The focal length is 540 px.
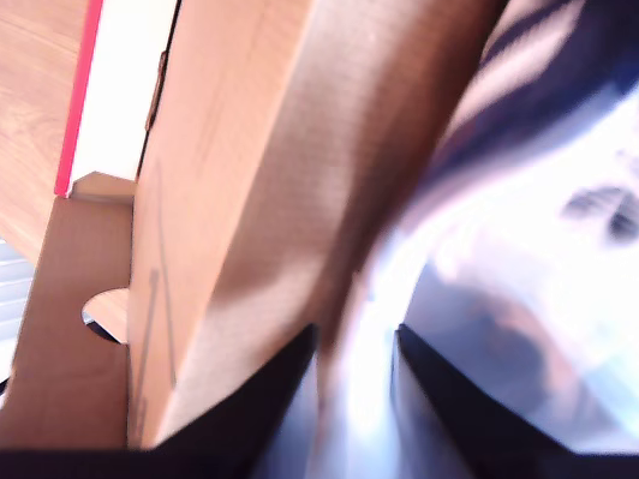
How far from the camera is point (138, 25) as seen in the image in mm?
285

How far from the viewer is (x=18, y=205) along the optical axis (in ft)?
1.374

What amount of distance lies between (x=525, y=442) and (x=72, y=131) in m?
0.290

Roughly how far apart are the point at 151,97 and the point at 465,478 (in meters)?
0.282

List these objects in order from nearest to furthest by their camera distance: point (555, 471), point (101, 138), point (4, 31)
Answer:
point (555, 471) → point (101, 138) → point (4, 31)

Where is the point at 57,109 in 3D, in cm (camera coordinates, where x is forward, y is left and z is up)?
(37.4, 17.4, 8.7)

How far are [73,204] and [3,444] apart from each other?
6.54 inches

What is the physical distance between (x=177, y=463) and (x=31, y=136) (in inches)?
15.74

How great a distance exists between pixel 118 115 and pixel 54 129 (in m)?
0.096

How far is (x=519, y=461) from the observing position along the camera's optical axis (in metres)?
0.061

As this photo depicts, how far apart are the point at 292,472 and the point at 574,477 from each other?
6.1cm

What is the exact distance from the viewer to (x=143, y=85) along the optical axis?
30.5 cm

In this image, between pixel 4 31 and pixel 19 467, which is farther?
pixel 4 31

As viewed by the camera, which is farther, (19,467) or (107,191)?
(107,191)

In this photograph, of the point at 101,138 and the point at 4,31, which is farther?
the point at 4,31

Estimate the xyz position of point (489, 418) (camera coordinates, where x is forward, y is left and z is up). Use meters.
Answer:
(0.087, -0.027, -0.028)

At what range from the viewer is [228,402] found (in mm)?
94

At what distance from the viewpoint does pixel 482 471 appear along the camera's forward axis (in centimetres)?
7.2

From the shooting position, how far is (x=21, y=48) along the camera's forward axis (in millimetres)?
393

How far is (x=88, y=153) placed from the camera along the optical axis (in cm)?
31.2

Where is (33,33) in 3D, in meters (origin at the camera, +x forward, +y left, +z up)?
(0.381, 0.195, 0.141)

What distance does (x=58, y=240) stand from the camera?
28.4cm

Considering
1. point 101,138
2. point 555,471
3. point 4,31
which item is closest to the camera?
point 555,471
